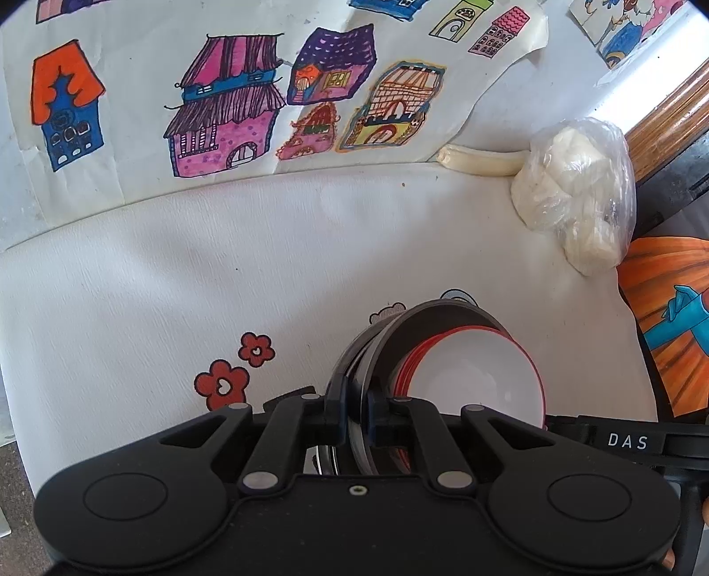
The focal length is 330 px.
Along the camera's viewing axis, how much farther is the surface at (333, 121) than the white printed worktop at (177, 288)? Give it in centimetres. 4 cm.
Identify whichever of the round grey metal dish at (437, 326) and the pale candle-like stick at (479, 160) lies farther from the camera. The pale candle-like stick.
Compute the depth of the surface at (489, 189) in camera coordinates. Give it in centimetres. 36 cm.
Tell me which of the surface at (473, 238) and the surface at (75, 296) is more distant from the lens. The surface at (473, 238).
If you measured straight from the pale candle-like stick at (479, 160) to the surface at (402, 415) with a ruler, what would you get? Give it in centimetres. 35 cm.
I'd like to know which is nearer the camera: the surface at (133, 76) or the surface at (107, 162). The surface at (133, 76).
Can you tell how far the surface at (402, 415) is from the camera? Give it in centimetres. 10 cm.
